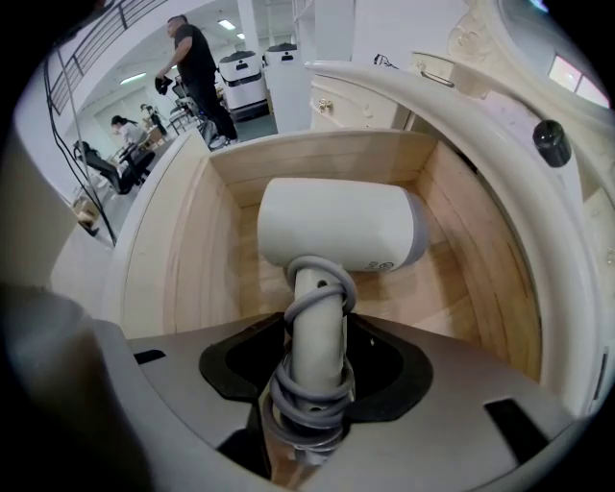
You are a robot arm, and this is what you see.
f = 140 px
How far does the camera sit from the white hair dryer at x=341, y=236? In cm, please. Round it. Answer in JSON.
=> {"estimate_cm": 8}
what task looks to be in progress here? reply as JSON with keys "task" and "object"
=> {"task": "putting an item into or taking it out of a drawer", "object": "hair dryer"}
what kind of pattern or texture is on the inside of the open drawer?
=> light wood grain
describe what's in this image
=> A gripper holds a white hair dryer with its grey cord wrapped around the handle at an open wooden drawer, with people in an office-like room behind.
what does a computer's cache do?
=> It keeps recently or often used data somewhere fast so it can be fetched again quickly.
